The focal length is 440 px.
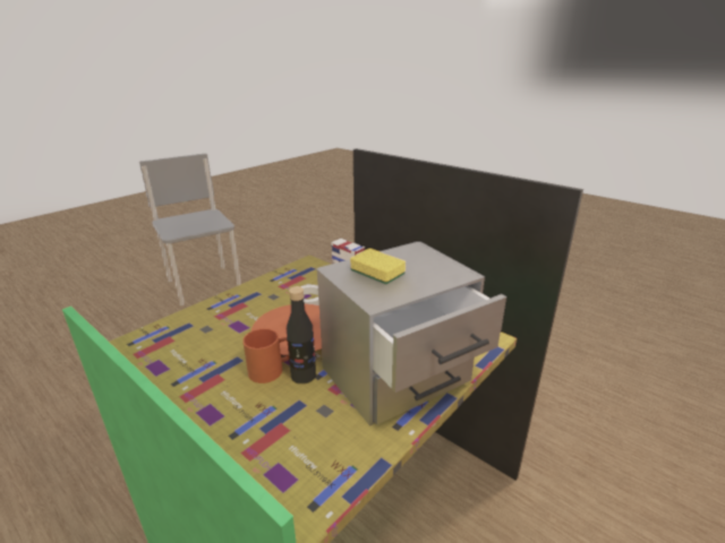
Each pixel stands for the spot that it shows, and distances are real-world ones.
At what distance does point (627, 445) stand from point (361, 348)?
1597 mm

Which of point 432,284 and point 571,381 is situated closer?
point 432,284

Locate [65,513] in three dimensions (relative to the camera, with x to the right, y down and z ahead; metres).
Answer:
(-1.066, 0.867, 1.594)

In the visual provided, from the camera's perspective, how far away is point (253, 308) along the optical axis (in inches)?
51.60

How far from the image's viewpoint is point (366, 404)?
89.1 cm

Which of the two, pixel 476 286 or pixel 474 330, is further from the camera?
pixel 476 286

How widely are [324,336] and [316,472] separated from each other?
0.961 feet

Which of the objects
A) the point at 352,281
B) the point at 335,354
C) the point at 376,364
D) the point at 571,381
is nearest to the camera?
the point at 376,364

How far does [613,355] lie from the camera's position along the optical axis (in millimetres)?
2376

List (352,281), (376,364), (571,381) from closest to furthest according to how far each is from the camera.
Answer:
(376,364) → (352,281) → (571,381)

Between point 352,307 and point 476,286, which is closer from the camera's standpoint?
point 352,307

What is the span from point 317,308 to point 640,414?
1.650 meters

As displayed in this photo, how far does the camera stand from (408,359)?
77.4 centimetres

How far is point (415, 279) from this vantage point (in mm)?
899

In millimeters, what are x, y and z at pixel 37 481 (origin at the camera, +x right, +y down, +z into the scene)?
(-1249, 809, 1711)

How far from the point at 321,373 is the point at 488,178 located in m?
0.768

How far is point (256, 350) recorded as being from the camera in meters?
0.976

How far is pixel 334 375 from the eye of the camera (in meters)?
1.006

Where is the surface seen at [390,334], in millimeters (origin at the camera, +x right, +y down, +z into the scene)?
(59, 134, 949)

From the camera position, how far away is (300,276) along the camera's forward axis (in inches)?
58.58

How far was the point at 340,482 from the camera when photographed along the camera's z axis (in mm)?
788

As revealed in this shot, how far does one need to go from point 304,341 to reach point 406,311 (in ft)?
0.799

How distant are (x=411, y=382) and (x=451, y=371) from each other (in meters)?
0.184
